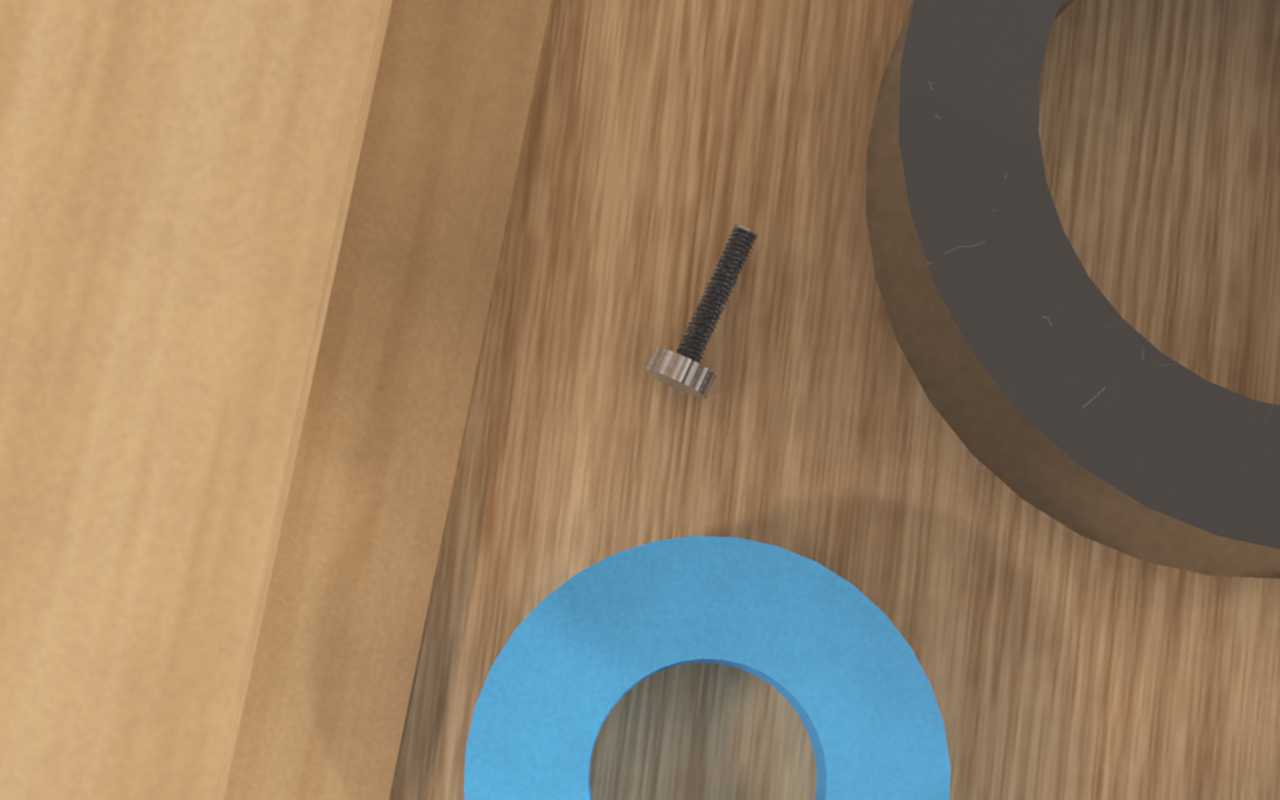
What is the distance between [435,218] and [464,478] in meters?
0.037

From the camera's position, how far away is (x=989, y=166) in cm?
34.0

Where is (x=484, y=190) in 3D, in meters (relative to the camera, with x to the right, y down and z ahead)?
(-0.022, -0.030, 0.383)

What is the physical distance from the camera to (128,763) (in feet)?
0.693

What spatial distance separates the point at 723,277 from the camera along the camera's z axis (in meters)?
0.381

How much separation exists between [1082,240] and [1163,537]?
54 mm

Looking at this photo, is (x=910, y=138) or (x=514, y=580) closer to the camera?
(x=910, y=138)

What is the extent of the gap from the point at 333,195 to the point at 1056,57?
0.647 feet

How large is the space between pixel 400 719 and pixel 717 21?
0.111 m

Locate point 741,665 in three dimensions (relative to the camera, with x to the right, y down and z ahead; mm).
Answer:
(14, 36, 367)

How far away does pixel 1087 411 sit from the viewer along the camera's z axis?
337 mm

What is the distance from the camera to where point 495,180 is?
0.384 meters

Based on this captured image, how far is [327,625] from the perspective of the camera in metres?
0.375

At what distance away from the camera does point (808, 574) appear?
36.3 cm

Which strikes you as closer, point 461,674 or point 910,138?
point 910,138

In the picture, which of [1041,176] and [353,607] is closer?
[1041,176]

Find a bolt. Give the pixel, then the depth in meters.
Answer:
(703, 322), 0.380 meters

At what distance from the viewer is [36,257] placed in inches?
8.51
